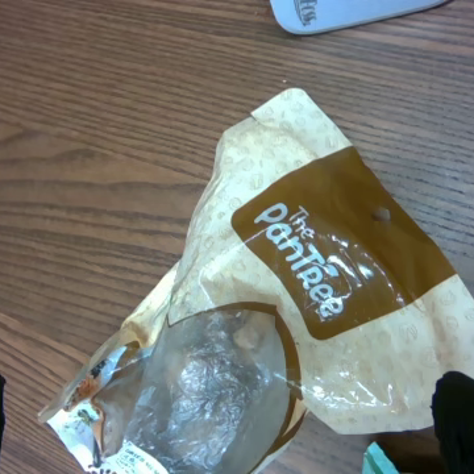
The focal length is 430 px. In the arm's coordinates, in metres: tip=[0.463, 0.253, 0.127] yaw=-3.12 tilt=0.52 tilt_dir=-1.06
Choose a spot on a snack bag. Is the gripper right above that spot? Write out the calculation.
Snack bag: at (310, 315)
Going straight down, the gripper lands at: (284, 325)
Error right in the image ≈ 0.010 m
Error up in the image ≈ 0.005 m
Image right, in the arm's axes = (cos(yaw), sin(yaw)) = (cos(-3.12), sin(-3.12)) = (-1.000, -0.022)
Image up, in the arm's axes = (-sin(yaw), cos(yaw)) = (0.022, -1.000)
Move = error right × image right + error up × image up = 0.010 × (-1.000, -0.022) + 0.005 × (0.022, -1.000) = (-0.010, -0.005) m
Target = tip + move = (0.463, 0.253) + (-0.010, -0.005) = (0.453, 0.248) m
Length of the move = √((-0.010)² + (-0.005)²) = 0.011 m
Lined up (within 0.02 m)? 0.011 < 0.02, so yes
